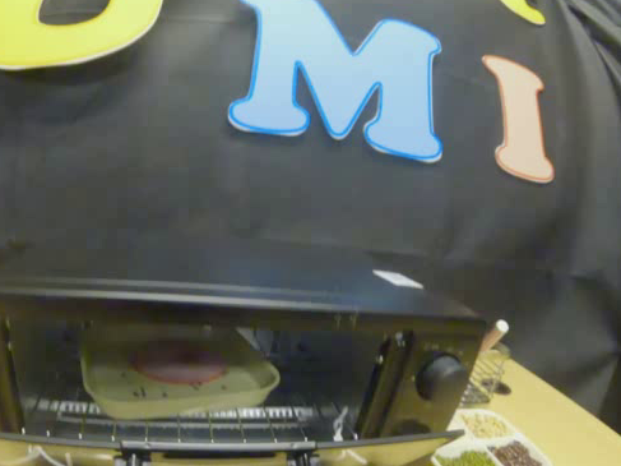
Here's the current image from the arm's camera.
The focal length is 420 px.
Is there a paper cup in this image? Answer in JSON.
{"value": false}

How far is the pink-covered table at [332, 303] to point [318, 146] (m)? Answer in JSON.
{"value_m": null}

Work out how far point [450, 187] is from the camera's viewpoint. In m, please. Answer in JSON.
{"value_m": 0.674}

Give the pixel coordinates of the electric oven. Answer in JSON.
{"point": [222, 372]}

